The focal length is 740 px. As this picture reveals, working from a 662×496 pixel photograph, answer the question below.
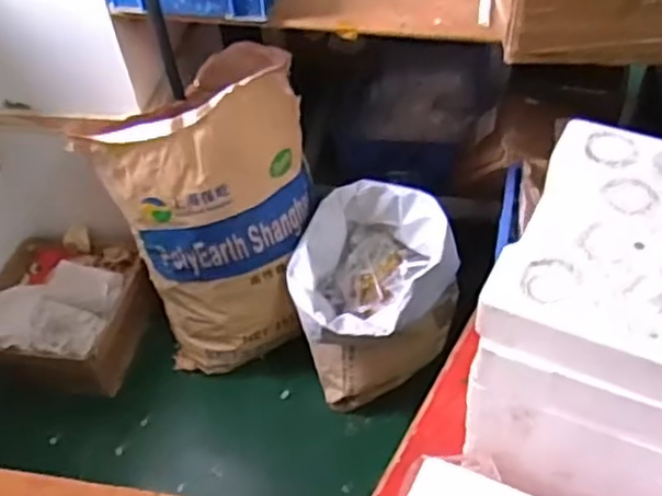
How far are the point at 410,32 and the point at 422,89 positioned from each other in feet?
2.75

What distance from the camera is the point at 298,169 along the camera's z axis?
1.49 m

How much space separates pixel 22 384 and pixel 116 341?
0.22 metres

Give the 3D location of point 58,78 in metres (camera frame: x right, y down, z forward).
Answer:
(-0.571, -0.354, 1.612)

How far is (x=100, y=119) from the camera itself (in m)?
1.40

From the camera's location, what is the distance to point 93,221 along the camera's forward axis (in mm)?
1766

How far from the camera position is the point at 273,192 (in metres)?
1.43

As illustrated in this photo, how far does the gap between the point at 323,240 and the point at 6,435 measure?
0.79 metres

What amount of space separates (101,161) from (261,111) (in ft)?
0.99

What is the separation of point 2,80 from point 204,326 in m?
0.64

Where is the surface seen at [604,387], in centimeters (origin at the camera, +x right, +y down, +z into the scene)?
(22.4, 11.4, 58.9)

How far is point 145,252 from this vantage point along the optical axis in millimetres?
1513

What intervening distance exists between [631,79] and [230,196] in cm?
108.3

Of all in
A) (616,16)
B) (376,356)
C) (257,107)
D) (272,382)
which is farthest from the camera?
(272,382)

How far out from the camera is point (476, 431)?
71.6 cm

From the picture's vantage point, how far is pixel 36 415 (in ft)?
5.25

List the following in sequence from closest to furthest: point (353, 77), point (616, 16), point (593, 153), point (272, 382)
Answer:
1. point (593, 153)
2. point (616, 16)
3. point (272, 382)
4. point (353, 77)

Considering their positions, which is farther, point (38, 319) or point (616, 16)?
point (38, 319)

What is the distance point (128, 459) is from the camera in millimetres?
1626

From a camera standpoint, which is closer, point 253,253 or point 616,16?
point 616,16

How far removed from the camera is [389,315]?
1.40 meters

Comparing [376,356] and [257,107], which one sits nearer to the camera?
[257,107]

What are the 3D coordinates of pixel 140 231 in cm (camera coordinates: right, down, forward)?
(-36.6, -3.0, 145.4)
